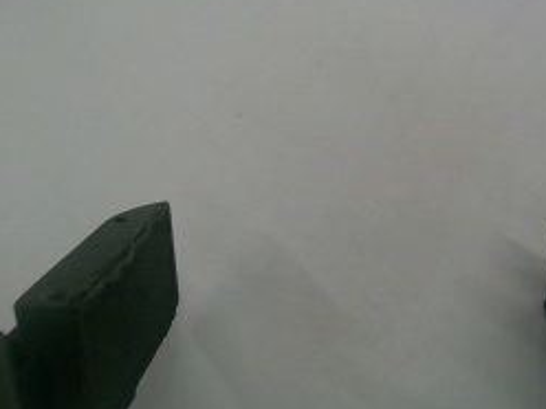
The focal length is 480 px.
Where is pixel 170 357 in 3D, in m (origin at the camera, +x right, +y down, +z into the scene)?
(-0.024, 0.036, 0.115)

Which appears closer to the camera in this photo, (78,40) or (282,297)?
(282,297)

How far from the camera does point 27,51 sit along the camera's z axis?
0.169 m

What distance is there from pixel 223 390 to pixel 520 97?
0.357 feet

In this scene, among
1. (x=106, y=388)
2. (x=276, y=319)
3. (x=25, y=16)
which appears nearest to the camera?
(x=106, y=388)

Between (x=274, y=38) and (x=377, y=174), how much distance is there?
2.36 inches

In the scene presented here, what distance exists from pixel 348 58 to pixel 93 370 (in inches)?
4.47

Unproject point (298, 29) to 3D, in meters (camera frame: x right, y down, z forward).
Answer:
(0.008, -0.056, 0.153)

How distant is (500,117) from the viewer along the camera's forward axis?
0.412 feet

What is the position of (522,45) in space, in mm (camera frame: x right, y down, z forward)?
(74, -48, 135)

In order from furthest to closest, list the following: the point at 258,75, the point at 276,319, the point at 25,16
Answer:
the point at 25,16 > the point at 258,75 > the point at 276,319

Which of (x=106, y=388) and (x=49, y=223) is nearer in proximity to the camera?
(x=106, y=388)

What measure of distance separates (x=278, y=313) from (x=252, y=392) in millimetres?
18

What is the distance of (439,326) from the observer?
10.6cm

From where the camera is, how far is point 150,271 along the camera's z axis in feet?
0.274

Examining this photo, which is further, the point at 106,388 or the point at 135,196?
the point at 135,196

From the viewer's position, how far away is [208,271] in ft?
0.400

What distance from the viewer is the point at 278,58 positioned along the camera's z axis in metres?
0.149

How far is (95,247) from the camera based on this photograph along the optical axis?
7.5 cm

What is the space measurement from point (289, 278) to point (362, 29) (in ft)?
0.273

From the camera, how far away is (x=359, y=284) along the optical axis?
0.372ft

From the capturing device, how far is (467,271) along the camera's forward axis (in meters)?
0.110

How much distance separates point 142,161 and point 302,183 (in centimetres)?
4.7
